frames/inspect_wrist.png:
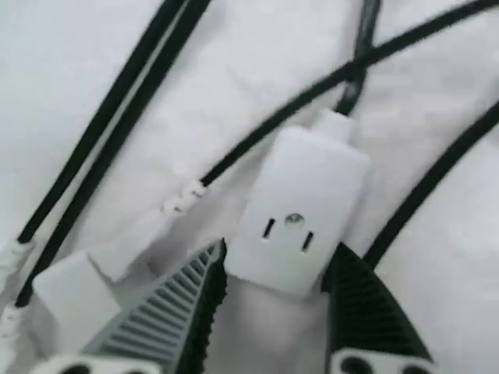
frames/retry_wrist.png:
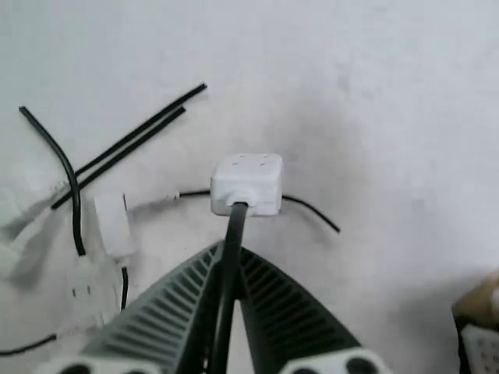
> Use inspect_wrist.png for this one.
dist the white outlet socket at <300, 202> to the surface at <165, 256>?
Approx. 2.4 inches.
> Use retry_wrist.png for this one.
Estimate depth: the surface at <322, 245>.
Approx. 10.7 inches.
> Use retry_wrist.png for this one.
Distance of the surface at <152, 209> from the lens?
Approx. 11.0 inches.
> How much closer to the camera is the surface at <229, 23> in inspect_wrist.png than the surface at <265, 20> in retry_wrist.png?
6.4 inches.
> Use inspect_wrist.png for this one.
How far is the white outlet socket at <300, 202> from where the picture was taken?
Approx. 3.9 inches.
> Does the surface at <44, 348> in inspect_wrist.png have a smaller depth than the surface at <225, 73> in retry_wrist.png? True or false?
True.
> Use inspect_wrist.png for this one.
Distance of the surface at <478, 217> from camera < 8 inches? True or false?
True.
